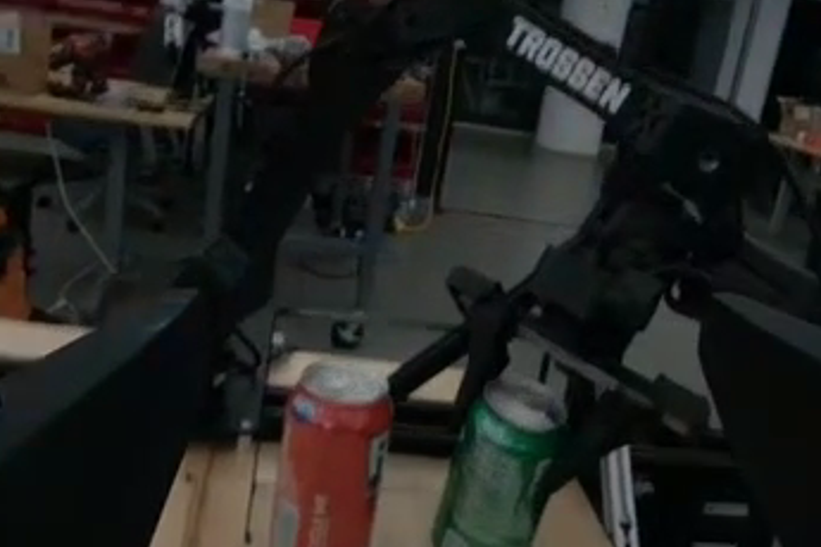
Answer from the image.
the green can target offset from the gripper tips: right 53 millimeters / down 265 millimeters / forward 287 millimeters
